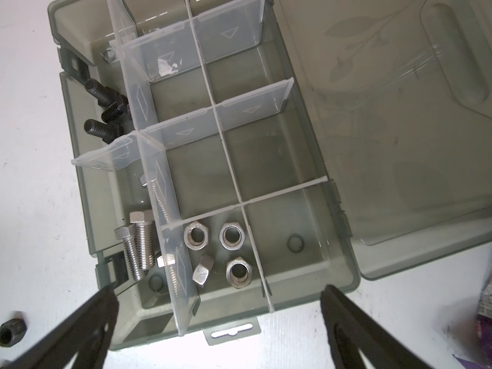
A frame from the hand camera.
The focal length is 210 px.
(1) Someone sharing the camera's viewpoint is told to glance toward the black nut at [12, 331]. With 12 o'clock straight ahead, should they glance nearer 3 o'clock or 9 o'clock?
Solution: 9 o'clock
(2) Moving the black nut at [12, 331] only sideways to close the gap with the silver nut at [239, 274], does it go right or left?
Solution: Right
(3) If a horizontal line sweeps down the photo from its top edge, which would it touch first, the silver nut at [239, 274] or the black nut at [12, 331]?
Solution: The silver nut
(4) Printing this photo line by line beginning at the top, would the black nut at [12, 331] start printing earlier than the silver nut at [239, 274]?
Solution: No
